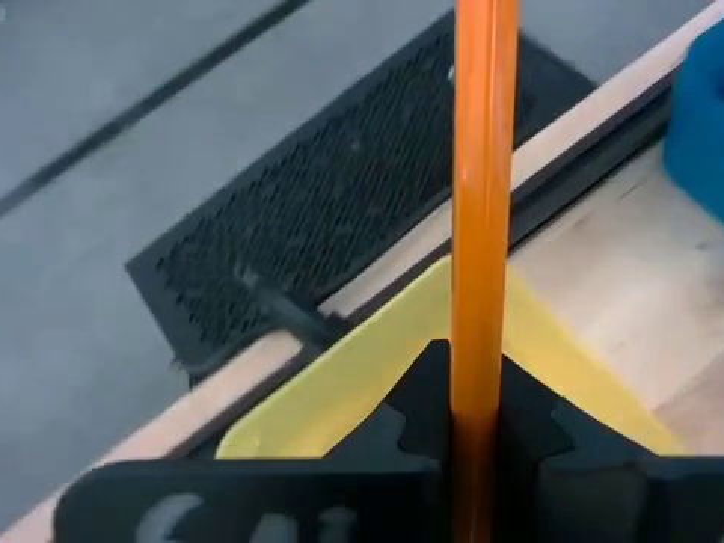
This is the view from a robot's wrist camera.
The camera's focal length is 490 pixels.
Looking at this photo, what's the depth of the orange pencil at pixel (480,211)?
Options: 0.2 ft | 0.1 ft | 0.4 ft
0.2 ft
Which of point (113,322) and point (14,207) is the camera farther from?
Options: point (14,207) | point (113,322)
point (14,207)
Quick one: point (39,199) or point (6,73), which is farther out from the camera?
Options: point (39,199) | point (6,73)
point (6,73)
Any idea how far point (6,73) is from the orange pencil at pixel (480,211)?
Options: 7.2 ft | 3.7 ft
7.2 ft
camera to point (258,364) distance pls
Options: 2.9 ft | 1.5 ft | 0.8 ft | 5.5 ft
0.8 ft
Give me the range from the camera to point (97,430).
Options: 3.9 ft | 8.2 ft | 5.6 ft
3.9 ft
What's the range from the camera to point (148,181)?
Options: 2.5 ft | 4.7 ft
4.7 ft
Please compute the straight-line distance between point (97,430) and point (113,322).
Options: 2.4 ft | 3.9 ft | 0.9 ft | 1.4 ft
0.9 ft
